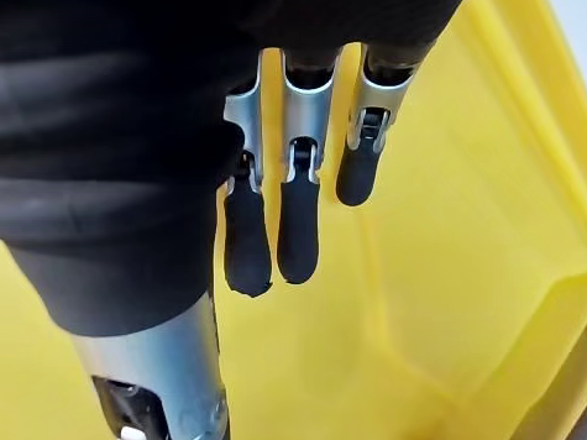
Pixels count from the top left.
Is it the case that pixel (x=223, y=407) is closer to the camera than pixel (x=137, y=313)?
no

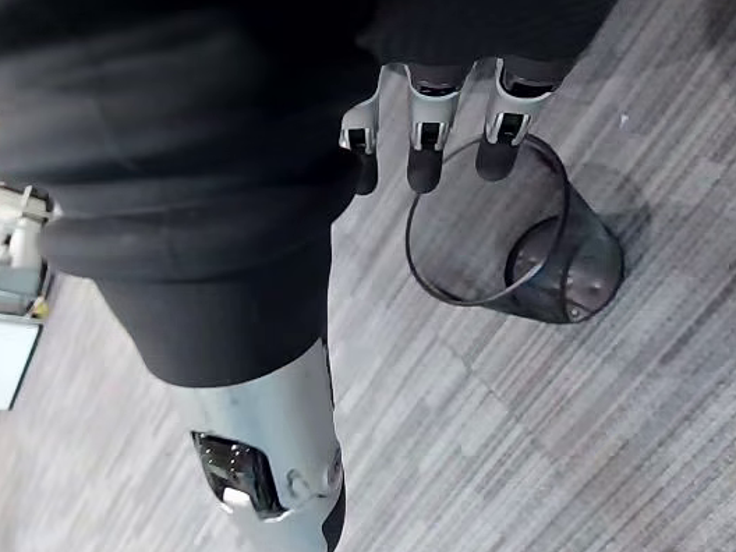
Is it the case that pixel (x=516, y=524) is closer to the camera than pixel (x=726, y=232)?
no

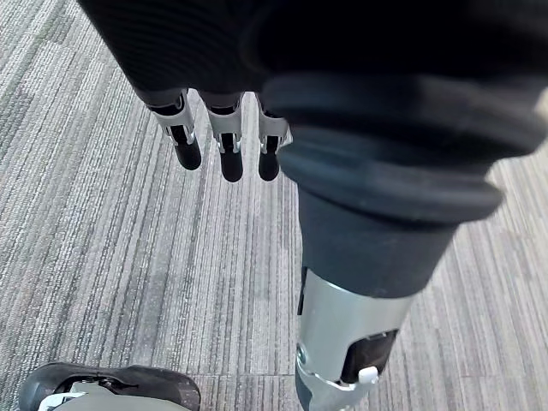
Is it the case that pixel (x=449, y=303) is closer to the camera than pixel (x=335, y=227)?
no

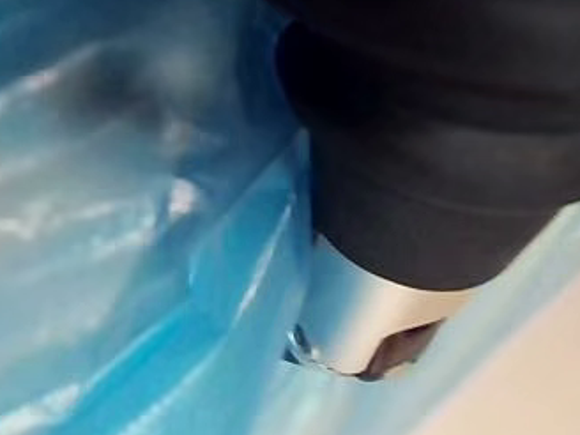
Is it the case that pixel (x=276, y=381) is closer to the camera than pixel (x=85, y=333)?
no

